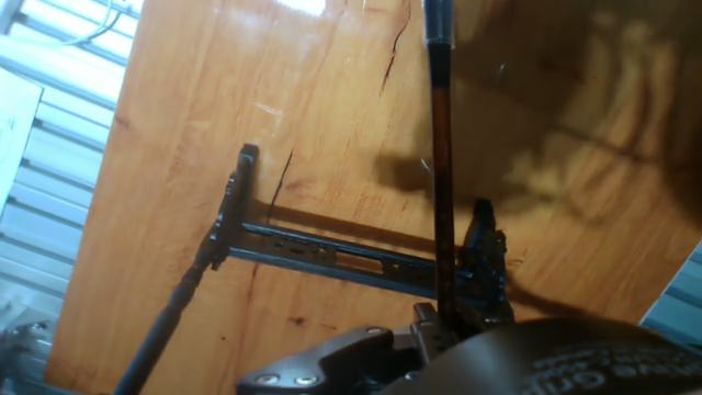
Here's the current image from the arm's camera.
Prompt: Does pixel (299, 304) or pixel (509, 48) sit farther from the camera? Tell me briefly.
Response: That would be pixel (299, 304).

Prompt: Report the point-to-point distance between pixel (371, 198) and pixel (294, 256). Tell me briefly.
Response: Estimated: 5.2 inches.

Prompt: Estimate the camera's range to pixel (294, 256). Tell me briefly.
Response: 15.8 inches.

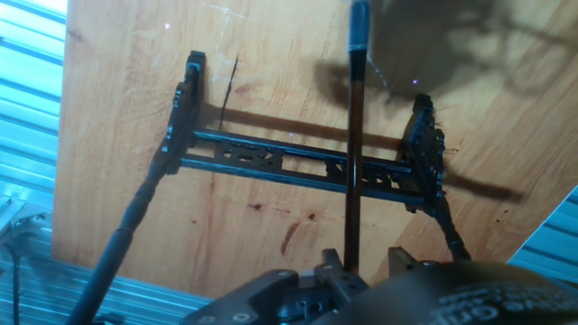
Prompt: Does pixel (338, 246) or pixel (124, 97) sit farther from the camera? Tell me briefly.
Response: That would be pixel (338, 246).

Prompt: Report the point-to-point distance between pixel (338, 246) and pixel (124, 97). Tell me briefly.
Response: Estimated: 13.0 inches.

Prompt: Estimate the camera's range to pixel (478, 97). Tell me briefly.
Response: 17.4 inches.

